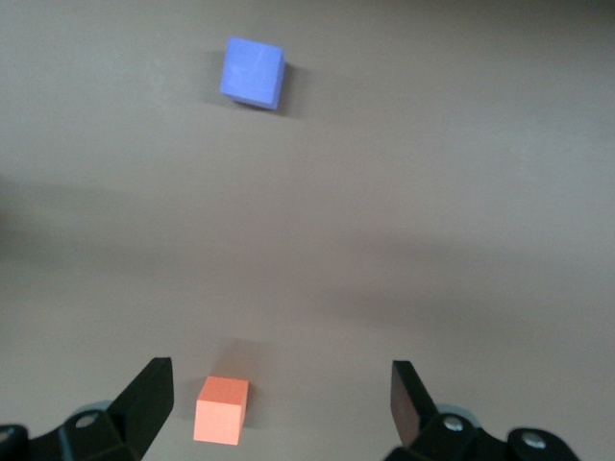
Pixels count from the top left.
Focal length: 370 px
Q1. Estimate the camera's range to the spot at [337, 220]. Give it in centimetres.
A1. 50.3 centimetres from the camera.

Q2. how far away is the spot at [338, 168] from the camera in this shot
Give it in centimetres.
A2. The spot at [338, 168] sits about 48.8 centimetres away.

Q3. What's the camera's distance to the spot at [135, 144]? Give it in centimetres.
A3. 48.0 centimetres or so.

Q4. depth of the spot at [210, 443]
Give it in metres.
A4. Roughly 0.575 metres from the viewpoint.

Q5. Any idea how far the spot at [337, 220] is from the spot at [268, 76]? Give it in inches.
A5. roughly 7.9 inches

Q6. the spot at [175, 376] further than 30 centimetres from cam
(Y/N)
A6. Y

